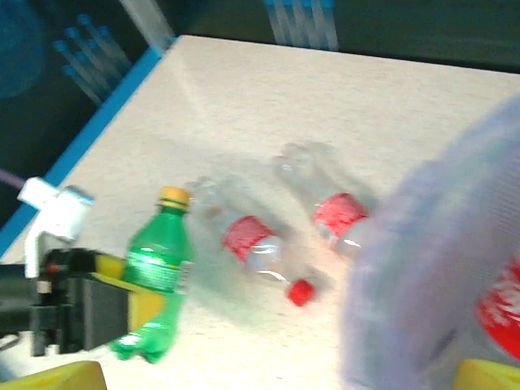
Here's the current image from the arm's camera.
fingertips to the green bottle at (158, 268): 11 in
